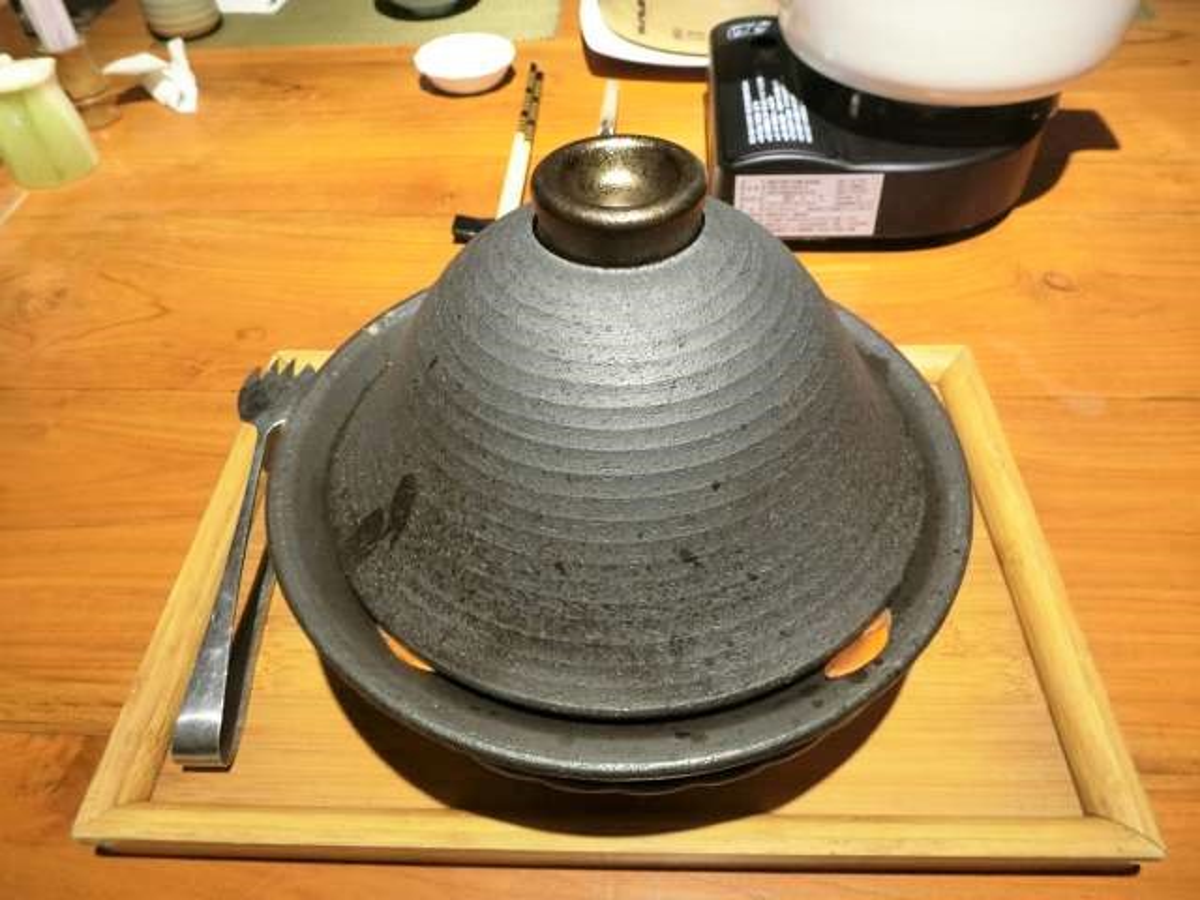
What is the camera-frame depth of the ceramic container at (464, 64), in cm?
73.2
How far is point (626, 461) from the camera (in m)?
0.241
